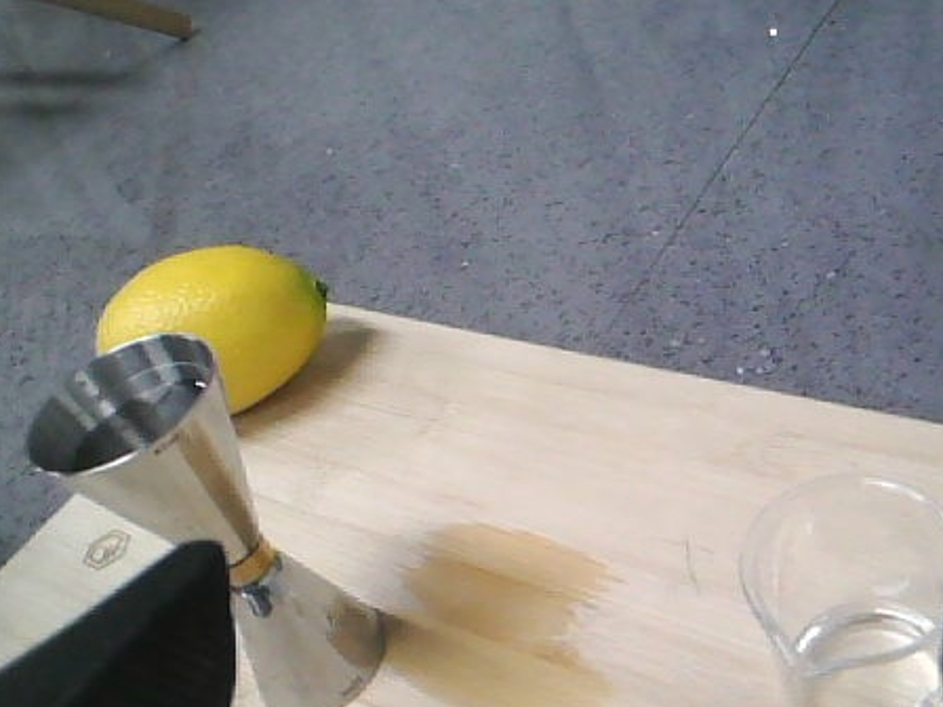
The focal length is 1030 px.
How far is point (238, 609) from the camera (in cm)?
10.9
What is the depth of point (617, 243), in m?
0.47
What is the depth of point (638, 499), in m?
0.34
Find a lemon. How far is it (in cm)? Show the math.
Location: (243, 297)
Endpoints: (132, 277), (309, 356)
Size in the image = sqrt((309 - 132)^2 + (356 - 277)^2) = 194 px
Physical size: about 7.2 cm
Depth = focal length * physical size / size in the image = 1030 * 7.2 / 194 = 38.2 cm
